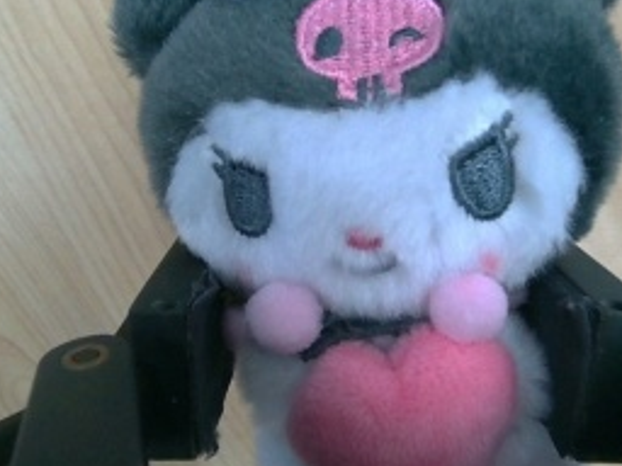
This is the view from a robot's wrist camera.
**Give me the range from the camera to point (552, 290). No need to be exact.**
around 3 inches

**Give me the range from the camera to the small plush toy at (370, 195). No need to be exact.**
around 3 inches

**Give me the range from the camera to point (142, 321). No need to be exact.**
around 3 inches

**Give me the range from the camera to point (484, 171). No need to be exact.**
around 3 inches

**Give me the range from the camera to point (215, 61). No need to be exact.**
around 3 inches

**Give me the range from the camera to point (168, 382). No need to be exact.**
around 3 inches

